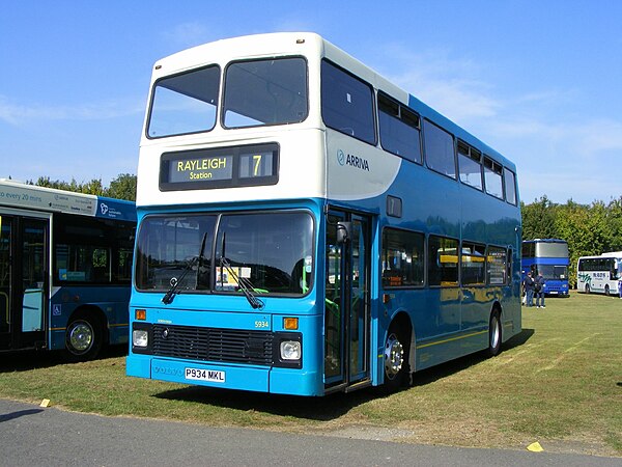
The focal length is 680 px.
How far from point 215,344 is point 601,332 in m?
15.3

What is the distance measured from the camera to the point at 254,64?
8.38 meters

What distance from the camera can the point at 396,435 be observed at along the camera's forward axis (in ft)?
24.6

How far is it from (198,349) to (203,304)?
553 millimetres

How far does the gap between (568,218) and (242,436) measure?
7408 cm

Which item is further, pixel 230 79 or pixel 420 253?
pixel 420 253

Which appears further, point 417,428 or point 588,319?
point 588,319

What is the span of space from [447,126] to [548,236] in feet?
229

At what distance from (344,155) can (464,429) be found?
11.5 ft

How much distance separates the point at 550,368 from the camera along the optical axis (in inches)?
497

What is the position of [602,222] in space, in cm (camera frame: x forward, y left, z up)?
(7250, -3092, 115)

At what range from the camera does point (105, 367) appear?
12.1 m

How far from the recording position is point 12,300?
37.1ft

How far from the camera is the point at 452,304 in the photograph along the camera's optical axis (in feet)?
40.0

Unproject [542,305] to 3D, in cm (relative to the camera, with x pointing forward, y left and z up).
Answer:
(3506, -1187, -369)

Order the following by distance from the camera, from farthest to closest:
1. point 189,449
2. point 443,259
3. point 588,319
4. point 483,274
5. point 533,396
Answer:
point 588,319 → point 483,274 → point 443,259 → point 533,396 → point 189,449

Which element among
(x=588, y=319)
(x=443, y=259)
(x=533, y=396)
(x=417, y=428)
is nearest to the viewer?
(x=417, y=428)

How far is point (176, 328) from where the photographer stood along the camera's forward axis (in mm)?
8406

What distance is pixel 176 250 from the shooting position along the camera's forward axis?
337 inches

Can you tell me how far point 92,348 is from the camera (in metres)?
13.1

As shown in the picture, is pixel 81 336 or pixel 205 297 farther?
pixel 81 336

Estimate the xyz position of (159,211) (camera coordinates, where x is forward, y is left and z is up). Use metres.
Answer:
(8.78, 1.95, 0.29)

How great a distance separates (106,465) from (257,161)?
3.75 meters
